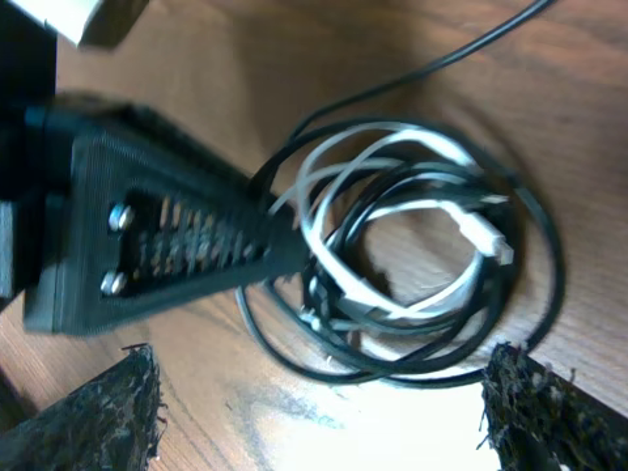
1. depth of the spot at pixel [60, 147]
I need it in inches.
4.7
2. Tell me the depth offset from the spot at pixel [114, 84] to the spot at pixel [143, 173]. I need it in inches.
-8.8
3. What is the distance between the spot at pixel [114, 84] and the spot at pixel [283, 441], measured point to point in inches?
12.0
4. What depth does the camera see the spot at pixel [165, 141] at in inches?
6.1
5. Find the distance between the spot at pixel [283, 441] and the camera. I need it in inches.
9.3
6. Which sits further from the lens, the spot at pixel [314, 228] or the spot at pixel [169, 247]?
spot at pixel [314, 228]
